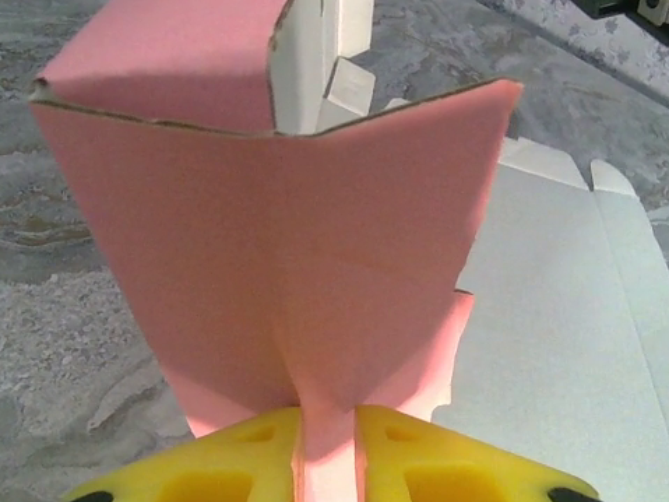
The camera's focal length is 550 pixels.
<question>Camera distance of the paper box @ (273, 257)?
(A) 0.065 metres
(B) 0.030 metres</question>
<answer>(A) 0.065 metres</answer>
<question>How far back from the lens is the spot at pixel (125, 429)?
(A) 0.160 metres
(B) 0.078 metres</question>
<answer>(A) 0.160 metres</answer>
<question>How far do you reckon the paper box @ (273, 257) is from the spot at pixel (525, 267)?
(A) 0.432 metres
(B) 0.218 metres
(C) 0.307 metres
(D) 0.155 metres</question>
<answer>(B) 0.218 metres</answer>
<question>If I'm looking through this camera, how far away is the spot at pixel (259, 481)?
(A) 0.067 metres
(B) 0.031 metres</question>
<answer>(A) 0.067 metres</answer>
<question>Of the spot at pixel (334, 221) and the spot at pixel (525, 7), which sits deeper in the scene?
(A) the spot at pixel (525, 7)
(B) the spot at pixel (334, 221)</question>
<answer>(A) the spot at pixel (525, 7)</answer>
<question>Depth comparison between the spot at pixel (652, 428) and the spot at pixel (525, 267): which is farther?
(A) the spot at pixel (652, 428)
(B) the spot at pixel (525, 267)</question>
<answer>(B) the spot at pixel (525, 267)</answer>
